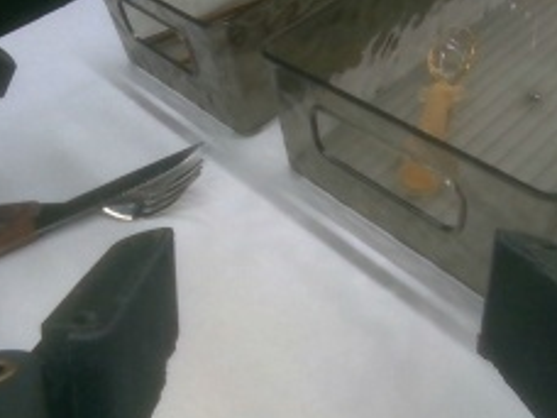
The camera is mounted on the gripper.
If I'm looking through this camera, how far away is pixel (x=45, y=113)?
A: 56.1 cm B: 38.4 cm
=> B
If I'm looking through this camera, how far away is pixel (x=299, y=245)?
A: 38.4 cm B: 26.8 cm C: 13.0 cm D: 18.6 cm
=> B
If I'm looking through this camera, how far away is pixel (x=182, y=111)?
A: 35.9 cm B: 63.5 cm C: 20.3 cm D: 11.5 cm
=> A
